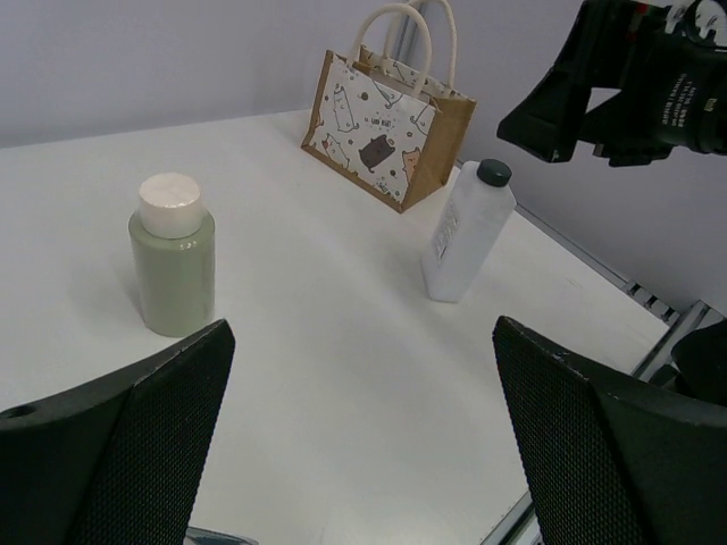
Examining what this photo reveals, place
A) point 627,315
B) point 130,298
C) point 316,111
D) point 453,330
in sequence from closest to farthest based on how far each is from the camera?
point 130,298 → point 453,330 → point 627,315 → point 316,111

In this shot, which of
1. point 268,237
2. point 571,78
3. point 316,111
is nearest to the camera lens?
point 571,78

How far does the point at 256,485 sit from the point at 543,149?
13.73 inches

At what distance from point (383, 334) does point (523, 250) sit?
31.2 centimetres

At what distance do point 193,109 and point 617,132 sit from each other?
2.096 feet

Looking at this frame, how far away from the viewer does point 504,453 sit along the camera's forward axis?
435 mm

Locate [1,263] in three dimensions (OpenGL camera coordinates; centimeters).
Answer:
(-37.6, 1.3, -45.1)

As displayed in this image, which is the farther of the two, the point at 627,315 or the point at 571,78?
the point at 627,315

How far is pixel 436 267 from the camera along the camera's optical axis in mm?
547

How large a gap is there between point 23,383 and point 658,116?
0.526 m

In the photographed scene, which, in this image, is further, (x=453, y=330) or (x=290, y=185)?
(x=290, y=185)

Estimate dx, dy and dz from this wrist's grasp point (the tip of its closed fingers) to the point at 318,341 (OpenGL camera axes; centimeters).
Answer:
(-5.1, -5.2, -33.0)

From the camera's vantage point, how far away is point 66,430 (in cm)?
6.8

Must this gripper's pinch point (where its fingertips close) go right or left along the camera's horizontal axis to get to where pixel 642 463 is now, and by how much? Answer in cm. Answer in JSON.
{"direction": "right", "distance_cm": 4.5}

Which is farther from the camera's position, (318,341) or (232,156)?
(232,156)

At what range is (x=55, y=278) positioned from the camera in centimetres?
45.5

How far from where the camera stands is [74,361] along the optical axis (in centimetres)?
39.7

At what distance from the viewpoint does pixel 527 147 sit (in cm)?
34.4

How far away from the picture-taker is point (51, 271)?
459 mm

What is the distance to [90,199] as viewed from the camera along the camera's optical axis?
54.7 cm

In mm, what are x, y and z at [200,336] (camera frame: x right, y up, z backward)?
(-47, -17, -125)

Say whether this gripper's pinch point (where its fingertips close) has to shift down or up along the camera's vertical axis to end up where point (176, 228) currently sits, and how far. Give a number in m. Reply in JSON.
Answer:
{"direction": "up", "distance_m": 0.055}

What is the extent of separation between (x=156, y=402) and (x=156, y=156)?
25.18 inches

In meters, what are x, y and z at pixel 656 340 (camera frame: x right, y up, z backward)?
(0.406, -0.090, -0.618)

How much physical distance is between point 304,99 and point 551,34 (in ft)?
1.475

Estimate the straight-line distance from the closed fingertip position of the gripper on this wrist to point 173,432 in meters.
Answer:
0.066

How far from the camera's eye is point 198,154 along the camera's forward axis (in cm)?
67.1
